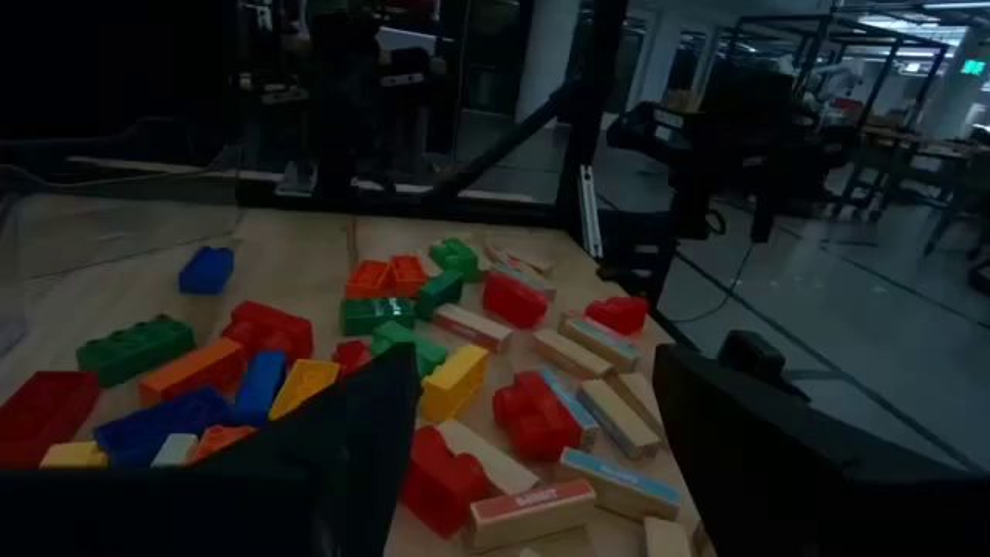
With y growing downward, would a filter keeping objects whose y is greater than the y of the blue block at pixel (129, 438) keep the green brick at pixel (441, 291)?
No.
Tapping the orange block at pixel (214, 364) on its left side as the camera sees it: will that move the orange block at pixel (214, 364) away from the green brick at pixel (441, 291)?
No.
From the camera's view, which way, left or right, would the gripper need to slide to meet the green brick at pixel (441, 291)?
Left.
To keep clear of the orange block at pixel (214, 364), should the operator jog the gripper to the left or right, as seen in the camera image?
Right.
